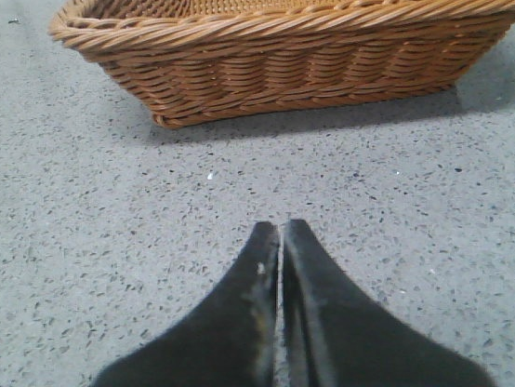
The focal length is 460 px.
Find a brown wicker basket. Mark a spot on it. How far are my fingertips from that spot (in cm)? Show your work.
Where the fingertips would meet: pixel (275, 275), depth: about 11.6 cm
Brown wicker basket: pixel (304, 44), depth: about 20.7 cm
Ahead = object depth - fingertip depth = 20.7 - 11.6 = 9.1 cm
Right of the fingertips: about 1.3 cm
Down from the fingertips: about -7.9 cm
Total distance = sqrt(ahead^2 + right^2 + down^2) = sqrt(9.1^2 + 1.3^2 + (-7.9)^2) = 12.1 cm
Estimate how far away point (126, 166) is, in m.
0.232
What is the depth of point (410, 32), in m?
0.206
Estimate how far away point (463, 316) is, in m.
0.149
